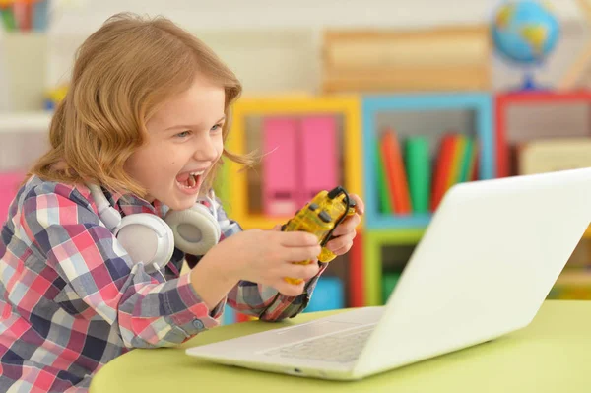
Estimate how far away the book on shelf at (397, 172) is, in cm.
514.0
